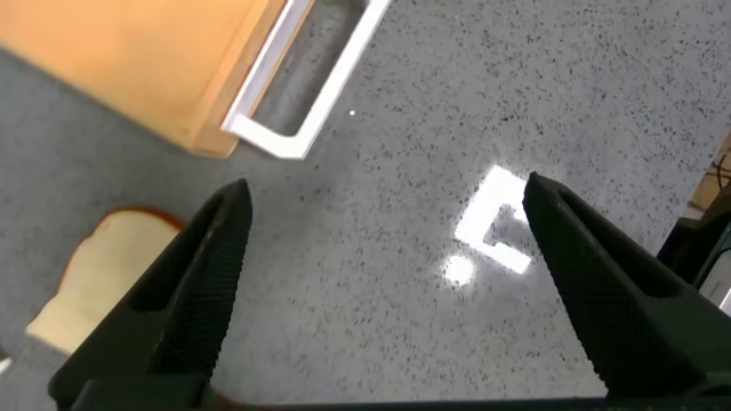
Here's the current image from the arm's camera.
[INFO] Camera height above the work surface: 12 in
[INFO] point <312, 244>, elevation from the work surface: 0 in
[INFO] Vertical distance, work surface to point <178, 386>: 10 in
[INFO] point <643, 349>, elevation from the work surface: 9 in
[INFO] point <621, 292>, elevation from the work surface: 9 in
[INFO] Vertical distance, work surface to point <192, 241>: 8 in
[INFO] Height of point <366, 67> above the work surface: 0 in
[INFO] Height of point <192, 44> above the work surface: 3 in
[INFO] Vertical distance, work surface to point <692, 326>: 9 in
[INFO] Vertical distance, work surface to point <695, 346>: 9 in
